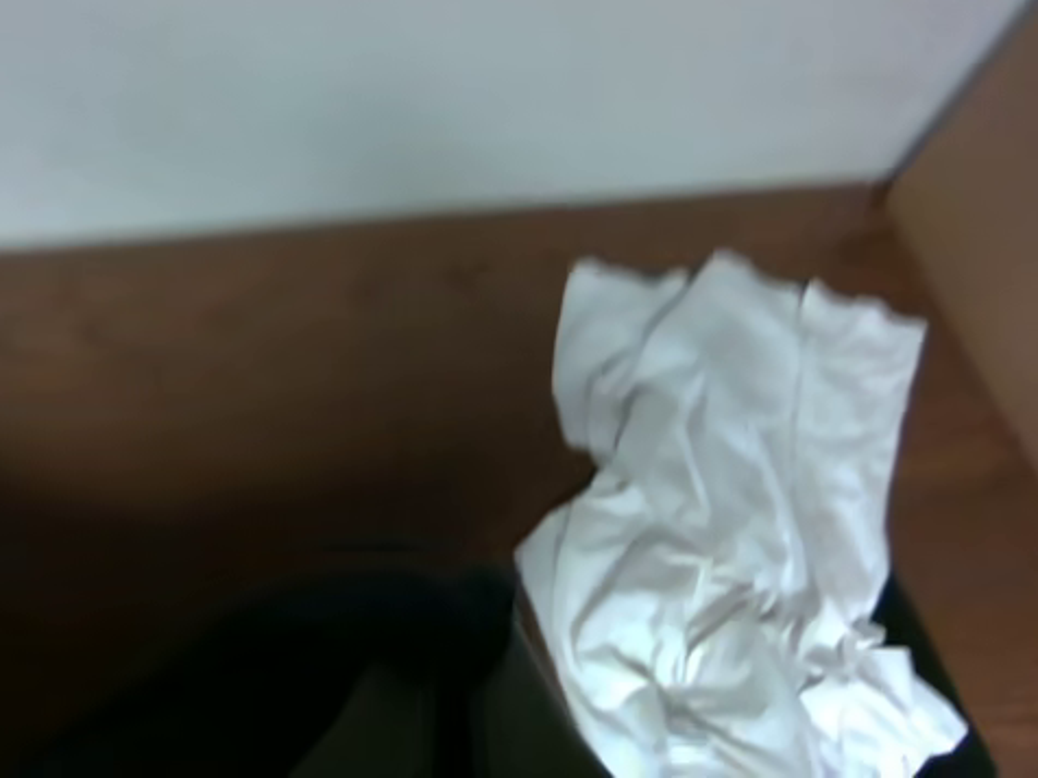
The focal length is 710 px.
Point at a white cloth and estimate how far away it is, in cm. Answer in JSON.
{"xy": [707, 567], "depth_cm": 50.0}
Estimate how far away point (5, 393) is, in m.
0.587
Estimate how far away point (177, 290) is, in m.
0.643
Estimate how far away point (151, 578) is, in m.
0.521
